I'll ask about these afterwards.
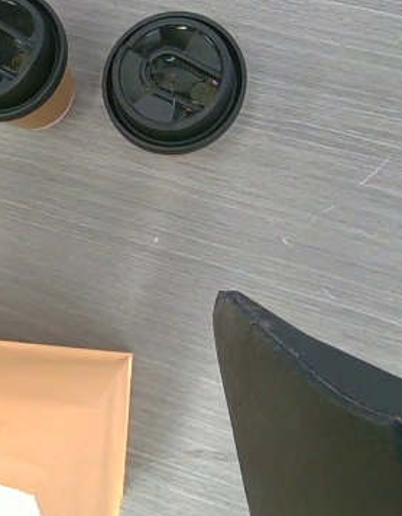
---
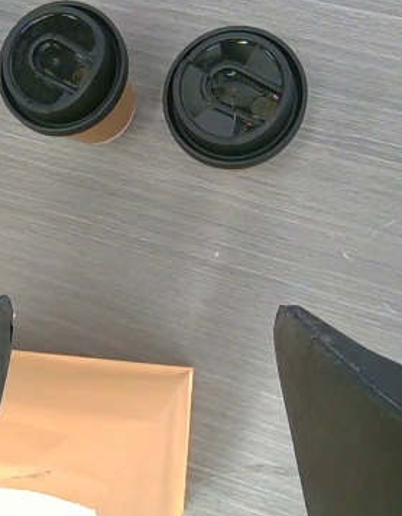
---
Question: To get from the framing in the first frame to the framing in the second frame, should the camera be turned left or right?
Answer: left

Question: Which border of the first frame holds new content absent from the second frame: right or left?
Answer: right

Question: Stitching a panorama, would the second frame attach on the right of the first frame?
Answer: no

